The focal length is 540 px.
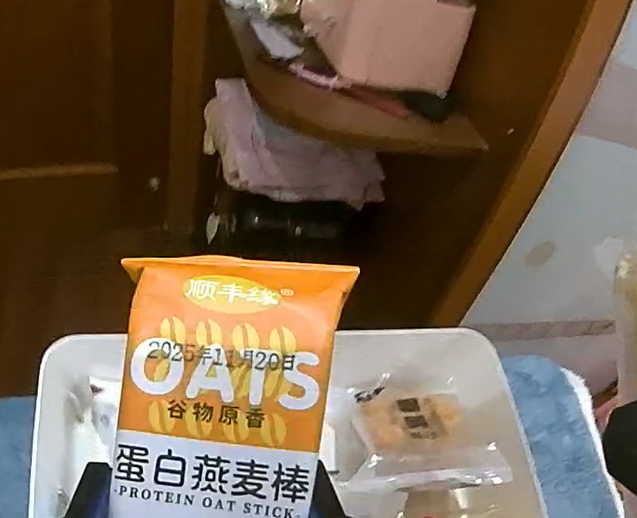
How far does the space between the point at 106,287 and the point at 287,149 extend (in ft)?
2.02

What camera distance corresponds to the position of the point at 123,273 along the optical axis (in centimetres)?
131.3

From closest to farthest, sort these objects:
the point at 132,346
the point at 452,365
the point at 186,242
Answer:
the point at 132,346, the point at 452,365, the point at 186,242

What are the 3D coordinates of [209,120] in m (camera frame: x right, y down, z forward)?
(-0.218, -0.296, 1.110)

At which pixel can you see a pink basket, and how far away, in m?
(394, 25), 0.662 m

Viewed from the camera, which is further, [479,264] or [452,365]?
[479,264]

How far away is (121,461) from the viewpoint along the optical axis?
0.10 m

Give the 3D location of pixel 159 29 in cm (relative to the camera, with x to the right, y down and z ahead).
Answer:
(-31.0, -49.8, 105.3)

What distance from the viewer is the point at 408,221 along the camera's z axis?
0.92 metres

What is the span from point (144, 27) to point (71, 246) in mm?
622

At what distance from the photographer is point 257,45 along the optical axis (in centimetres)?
76.5

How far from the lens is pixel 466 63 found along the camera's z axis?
2.390 feet

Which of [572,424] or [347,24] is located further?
[347,24]

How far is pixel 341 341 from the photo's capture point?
37.1 centimetres

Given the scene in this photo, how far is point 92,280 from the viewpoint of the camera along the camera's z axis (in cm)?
127.6

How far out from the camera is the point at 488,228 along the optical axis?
72.3 centimetres

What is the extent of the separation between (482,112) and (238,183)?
0.43 metres

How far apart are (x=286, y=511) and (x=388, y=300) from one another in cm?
91.5

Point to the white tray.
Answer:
[509, 386]
